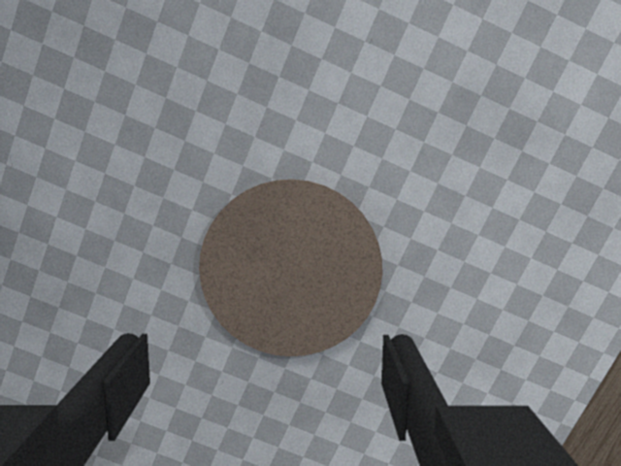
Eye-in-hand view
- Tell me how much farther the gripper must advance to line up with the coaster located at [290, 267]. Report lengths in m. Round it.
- Approx. 0.11 meters
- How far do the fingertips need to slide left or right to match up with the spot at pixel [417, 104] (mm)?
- Right 66 millimeters
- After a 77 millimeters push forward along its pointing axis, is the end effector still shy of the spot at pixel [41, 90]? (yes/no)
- Yes
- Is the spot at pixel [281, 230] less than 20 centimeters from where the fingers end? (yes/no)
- Yes
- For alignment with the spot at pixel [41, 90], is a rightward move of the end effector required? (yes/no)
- No
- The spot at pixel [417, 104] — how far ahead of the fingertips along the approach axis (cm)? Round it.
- Approx. 11 centimeters
